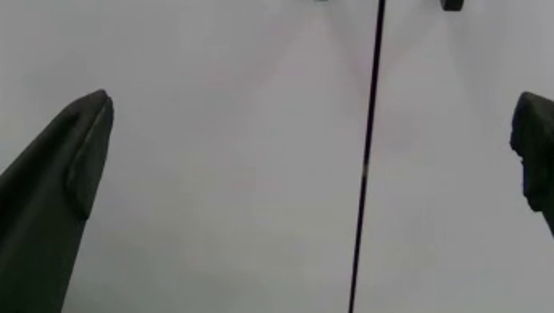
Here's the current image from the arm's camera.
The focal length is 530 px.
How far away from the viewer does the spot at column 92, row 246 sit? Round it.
Somewhere near 55 centimetres.
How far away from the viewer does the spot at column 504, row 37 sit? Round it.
Somewhere near 32 centimetres.
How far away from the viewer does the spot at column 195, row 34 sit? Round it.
Somewhere near 35 centimetres.
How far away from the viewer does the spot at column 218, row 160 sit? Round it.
Somewhere near 44 centimetres.
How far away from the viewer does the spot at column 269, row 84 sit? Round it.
Somewhere near 37 centimetres.
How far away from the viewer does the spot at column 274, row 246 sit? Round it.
Somewhere near 50 centimetres.
